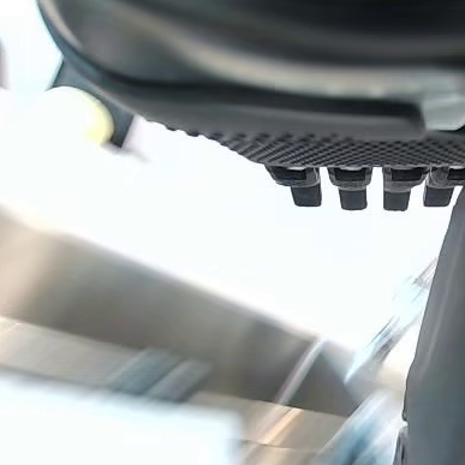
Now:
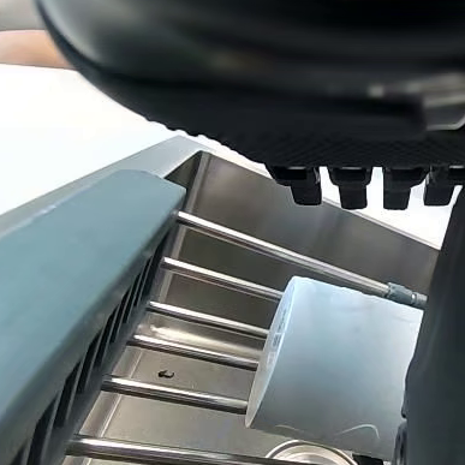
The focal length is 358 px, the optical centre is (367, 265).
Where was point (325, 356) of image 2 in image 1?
out of view
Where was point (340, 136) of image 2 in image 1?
on the gripper
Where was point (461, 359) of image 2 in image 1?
on the gripper
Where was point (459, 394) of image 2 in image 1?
on the gripper
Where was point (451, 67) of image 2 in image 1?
on the gripper
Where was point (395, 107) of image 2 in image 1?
on the gripper
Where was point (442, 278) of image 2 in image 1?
on the gripper
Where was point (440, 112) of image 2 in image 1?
on the gripper
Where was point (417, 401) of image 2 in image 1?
on the gripper
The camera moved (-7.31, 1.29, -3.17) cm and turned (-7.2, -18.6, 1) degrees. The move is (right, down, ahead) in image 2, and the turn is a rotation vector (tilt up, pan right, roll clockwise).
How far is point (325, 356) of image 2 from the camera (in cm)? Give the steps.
In image 1: out of view, so can't triangulate
Estimated depth ≈ 13.2 cm
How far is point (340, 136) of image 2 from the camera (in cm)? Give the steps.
In image 1: it moves with the camera, so can't triangulate
Estimated depth ≈ 5.5 cm
